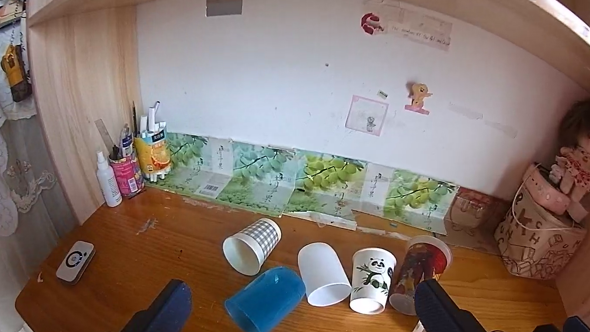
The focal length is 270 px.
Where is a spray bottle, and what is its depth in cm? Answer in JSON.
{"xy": [108, 179], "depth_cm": 47.9}
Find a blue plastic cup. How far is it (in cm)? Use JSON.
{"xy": [265, 308], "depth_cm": 32.1}
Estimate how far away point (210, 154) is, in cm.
62.4
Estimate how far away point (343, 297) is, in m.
0.39
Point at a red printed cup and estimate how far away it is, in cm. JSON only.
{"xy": [419, 274], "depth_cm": 37.0}
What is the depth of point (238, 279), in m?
0.42
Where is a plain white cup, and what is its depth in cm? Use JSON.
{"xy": [323, 274], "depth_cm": 37.5}
